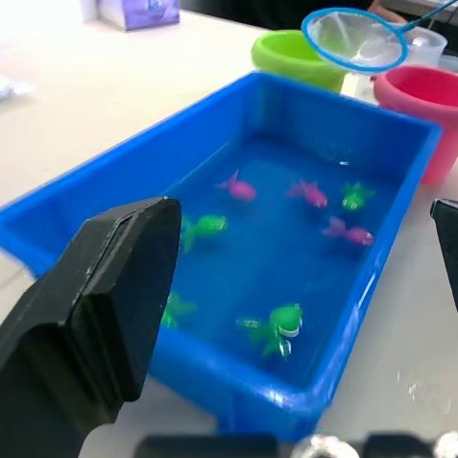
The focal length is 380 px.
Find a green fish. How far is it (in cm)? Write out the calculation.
Position in the image: (356, 196)
Opposite edges: (341, 189), (364, 203)
Span in the image = sqrt((364 - 341)^2 + (203 - 189)^2) = 27 px
Physical span: about 2.5 cm
Distance from the camera = focal length * physical span / span in the image = 380 * 2.5 / 27 = 35.2 cm
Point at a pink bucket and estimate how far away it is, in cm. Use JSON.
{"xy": [439, 96], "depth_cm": 40.4}
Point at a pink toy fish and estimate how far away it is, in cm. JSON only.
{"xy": [313, 196], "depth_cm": 34.3}
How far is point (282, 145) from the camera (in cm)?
41.1
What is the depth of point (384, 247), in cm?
21.8
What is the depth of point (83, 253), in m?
0.063
